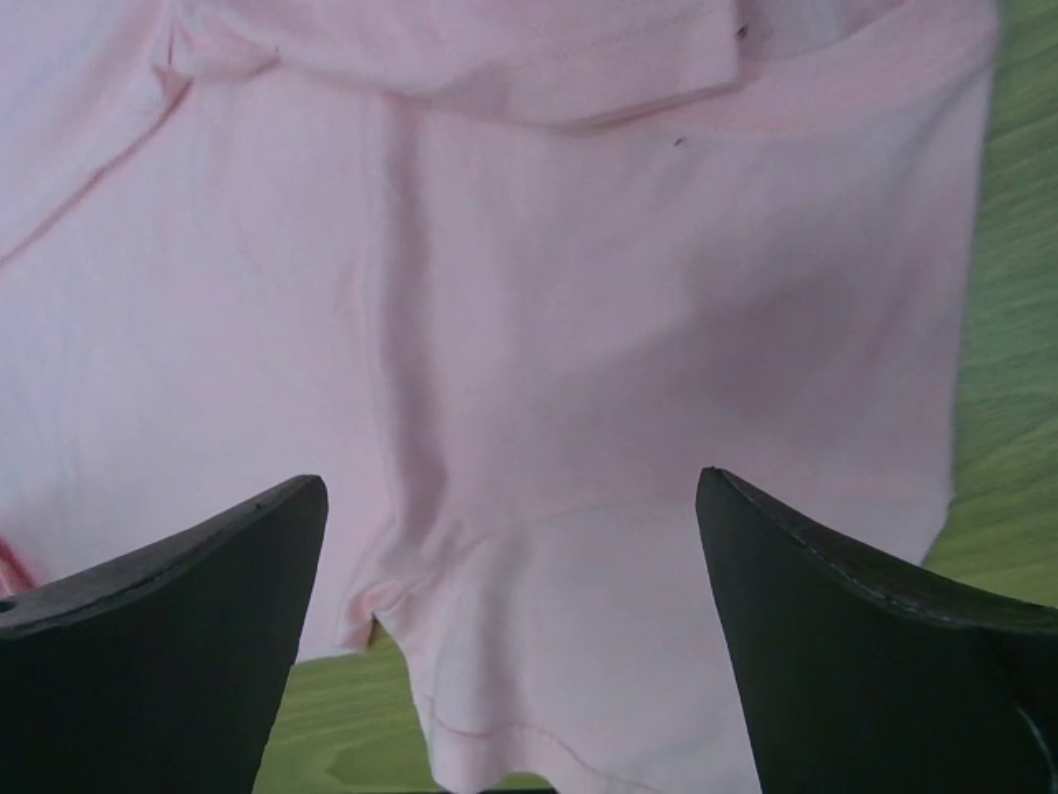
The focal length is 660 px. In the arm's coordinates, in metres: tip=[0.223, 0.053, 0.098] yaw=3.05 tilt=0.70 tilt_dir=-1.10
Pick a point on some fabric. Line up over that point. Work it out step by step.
Fabric: pixel (501, 265)
Where the gripper would land: (610, 398)
Offset right in the image ≈ -0.037 m
Offset up in the image ≈ 0.042 m
Image right, in the arm's axes = (cos(yaw), sin(yaw)) = (cos(3.05), sin(3.05)) = (-0.996, 0.091)
Image up, in the arm's axes = (-sin(yaw), cos(yaw)) = (-0.091, -0.996)
Move = offset right × image right + offset up × image up = -0.037 × (-0.996, 0.091) + 0.042 × (-0.091, -0.996) = (0.033, -0.045) m
Target = tip + move = (0.223, 0.053) + (0.033, -0.045) = (0.256, 0.008) m
Length of the move = √(0.033² + (-0.045)²) = 0.056 m
Lined up before the move (within 0.02 m)? 0.056 ≥ 0.02, so no
